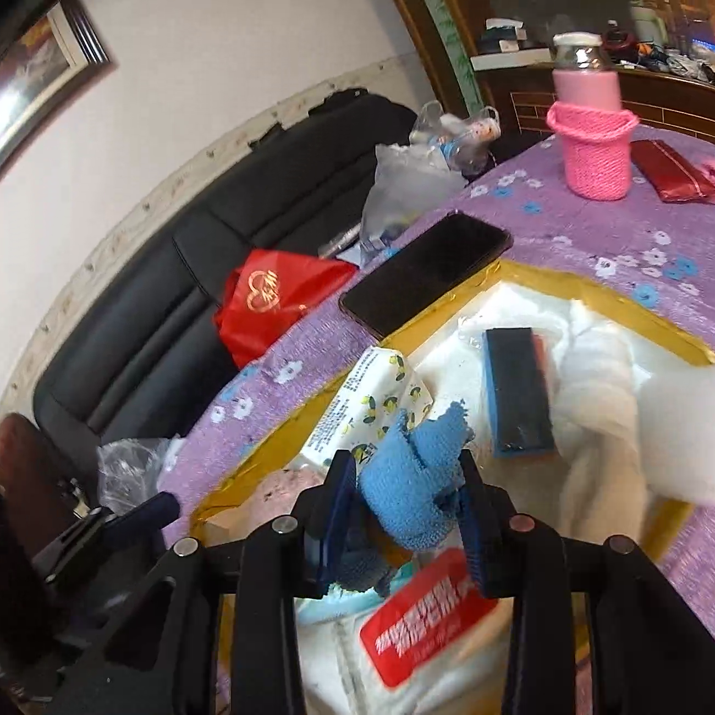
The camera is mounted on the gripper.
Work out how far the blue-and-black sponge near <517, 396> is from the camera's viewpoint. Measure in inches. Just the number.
6.8
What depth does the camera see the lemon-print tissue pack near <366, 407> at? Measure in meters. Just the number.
0.168
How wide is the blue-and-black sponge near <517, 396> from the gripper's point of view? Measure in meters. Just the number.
0.034
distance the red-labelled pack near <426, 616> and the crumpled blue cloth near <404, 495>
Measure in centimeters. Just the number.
6.4
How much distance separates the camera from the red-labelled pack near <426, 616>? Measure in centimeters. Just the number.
11.2
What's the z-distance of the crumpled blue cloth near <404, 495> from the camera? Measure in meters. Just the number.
0.101
